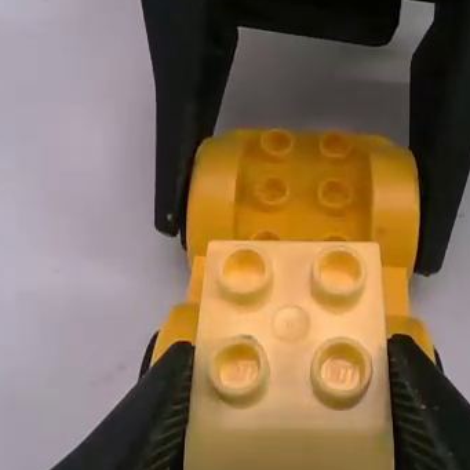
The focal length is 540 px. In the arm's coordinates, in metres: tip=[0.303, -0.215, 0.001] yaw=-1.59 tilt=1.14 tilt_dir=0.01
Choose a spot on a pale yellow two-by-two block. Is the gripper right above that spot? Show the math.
Pale yellow two-by-two block: pixel (290, 459)
Spot straight below the gripper: (294, 368)
Error right in the picture ≈ 0.000 m
Error up in the picture ≈ -0.016 m
Picture right, in the arm's axes = (cos(yaw), sin(yaw)) = (cos(-1.59), sin(-1.59)) = (-0.019, -1.000)
Picture up, in the arm's axes = (-sin(yaw), cos(yaw)) = (1.000, -0.019)
Move = error right × picture right + error up × picture up = 0.000 × (-0.019, -1.000) + (-0.016) × (1.000, -0.019) = (-0.016, 0.000) m
Goal = tip + move = (0.303, -0.215) + (-0.016, 0.000) = (0.287, -0.215) m
Distance to move = √((-0.016)² + 0.000²) = 0.016 m
Lined up (within 0.02 m)? 0.016 < 0.02, so yes
